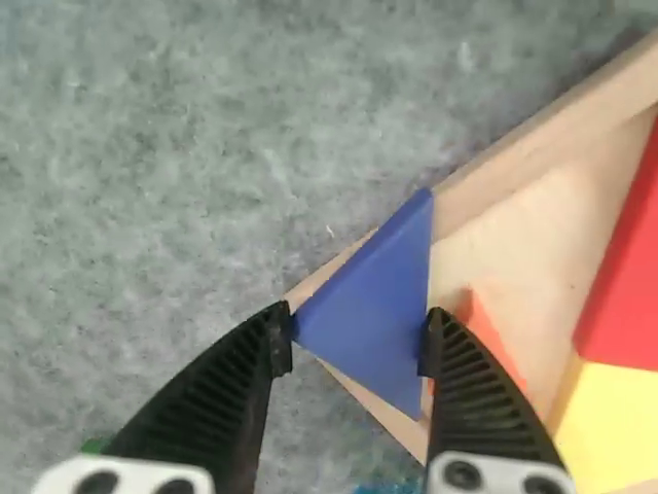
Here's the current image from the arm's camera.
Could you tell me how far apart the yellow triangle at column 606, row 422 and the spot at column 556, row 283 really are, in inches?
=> About 1.9 in.
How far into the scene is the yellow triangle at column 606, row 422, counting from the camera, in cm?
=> About 14.1 cm.
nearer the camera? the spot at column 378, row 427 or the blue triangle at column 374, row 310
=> The blue triangle at column 374, row 310.
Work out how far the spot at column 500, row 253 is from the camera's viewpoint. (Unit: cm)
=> About 12.9 cm.
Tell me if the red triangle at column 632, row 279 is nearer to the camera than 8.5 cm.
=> Nope.
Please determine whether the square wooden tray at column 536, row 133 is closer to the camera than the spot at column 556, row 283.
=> Yep.
